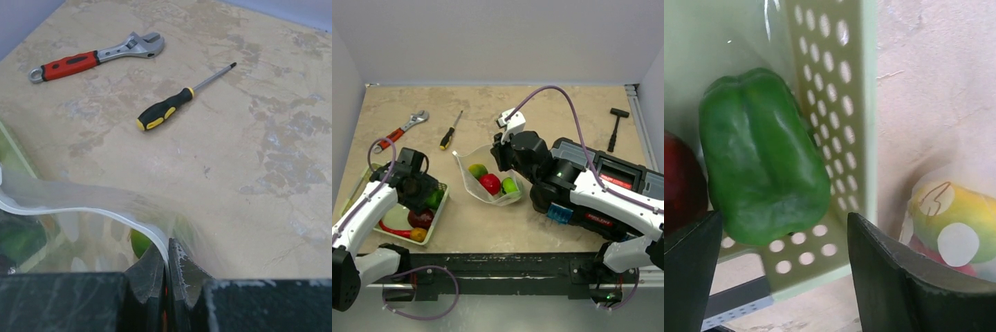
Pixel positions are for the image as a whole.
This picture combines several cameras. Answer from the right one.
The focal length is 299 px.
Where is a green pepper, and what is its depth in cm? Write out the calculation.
Position in the image: (761, 167)
Edge pixels: (708, 175), (810, 135)
Apparent span = √((810 − 708)² + (175 − 135)²) = 110 px
Real span ≈ 5.3 cm
Distance from the camera = focal length × real span ÷ apparent span = 299 × 5.3 ÷ 110 = 14.4 cm
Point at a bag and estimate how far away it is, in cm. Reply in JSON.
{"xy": [986, 229], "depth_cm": 21.5}
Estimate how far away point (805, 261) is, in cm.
18.1
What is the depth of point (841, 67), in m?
0.127
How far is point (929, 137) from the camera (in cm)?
25.4
